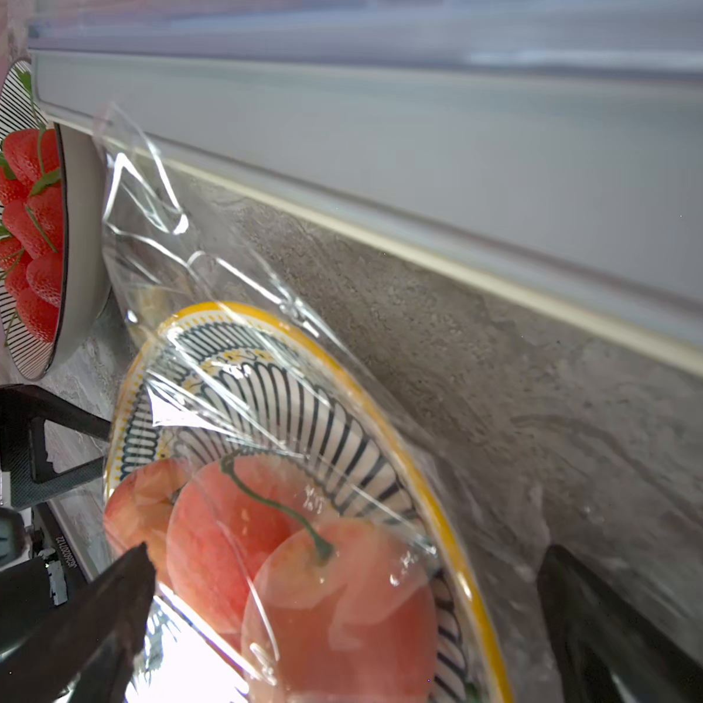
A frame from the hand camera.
For alignment with the plastic wrap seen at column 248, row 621, what lateral step should the arm take?
(A) right: 23 mm
(B) left: 23 mm
B
How far ahead, along the approach direction, is the plate seen at column 314, row 408 from the gripper fingers?
(A) 44 mm
(B) 79 mm
A
Say the move that gets the fingers lined up with the plate seen at column 314, row 408.
left: 9 mm, up: 13 mm
vertical distance from gripper axis to the plastic wrap (gripper frame)?
down: 9 mm
